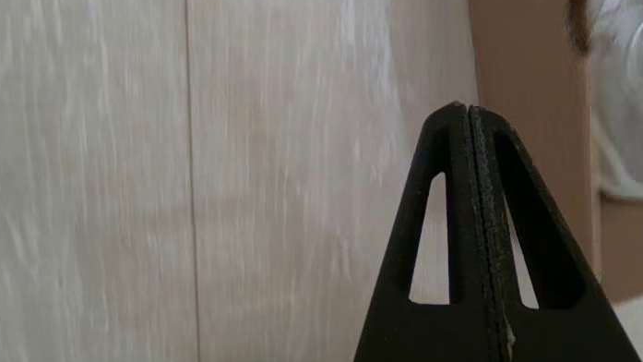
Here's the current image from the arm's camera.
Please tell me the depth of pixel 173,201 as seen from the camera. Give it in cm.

About 36.0 centimeters.

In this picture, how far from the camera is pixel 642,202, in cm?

About 34.2 centimeters.

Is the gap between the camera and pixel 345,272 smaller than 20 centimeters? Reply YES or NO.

NO.

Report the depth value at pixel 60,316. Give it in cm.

About 37.1 centimeters.

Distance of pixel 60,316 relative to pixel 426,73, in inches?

About 10.0 inches.

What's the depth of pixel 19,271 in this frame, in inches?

About 14.1 inches.

